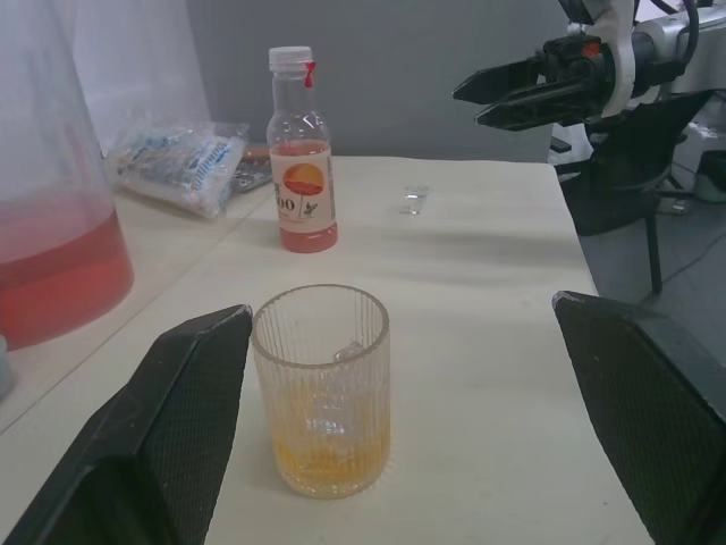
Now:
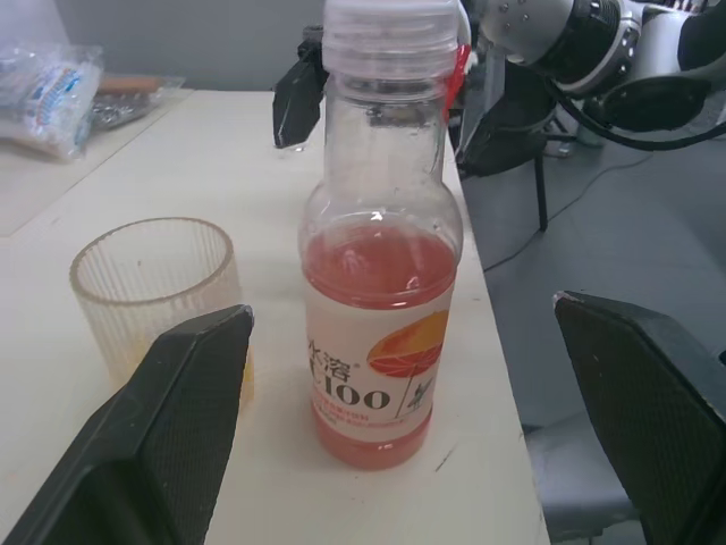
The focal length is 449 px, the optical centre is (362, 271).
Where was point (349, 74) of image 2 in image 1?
moved
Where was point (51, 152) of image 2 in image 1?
[200, 213]
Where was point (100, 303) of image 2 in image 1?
[274, 363]
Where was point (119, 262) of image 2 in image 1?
[282, 324]
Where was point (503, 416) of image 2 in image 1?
hidden
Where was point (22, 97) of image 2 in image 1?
[181, 166]
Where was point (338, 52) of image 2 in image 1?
moved
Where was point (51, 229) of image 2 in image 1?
[200, 282]
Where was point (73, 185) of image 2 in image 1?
[216, 242]
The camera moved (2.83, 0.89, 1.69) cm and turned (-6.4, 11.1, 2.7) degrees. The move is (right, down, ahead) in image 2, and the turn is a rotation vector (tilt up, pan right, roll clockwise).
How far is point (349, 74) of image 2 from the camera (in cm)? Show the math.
Match in image 1: it moved, so can't triangulate
Depth by eye ≈ 13.1 cm
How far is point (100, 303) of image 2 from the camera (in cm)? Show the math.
Match in image 1: (274, 363)
Lens distortion: small
Corrected for the turn = (274, 363) rotated by (6.4, -11.1, -2.7) degrees = (185, 322)
Disparity in x = 185 - 100 = 85 px
Pixels from centre = 185 - 362 = -177 px
Depth = (focal length × move right - pixels from centre × move ahead) / disparity = (449 × 2.83 - (-177) × 1.69) / 85 = (1270.67 - (-299.13)) / 85 = 1569.8 / 85 = 18.5 cm
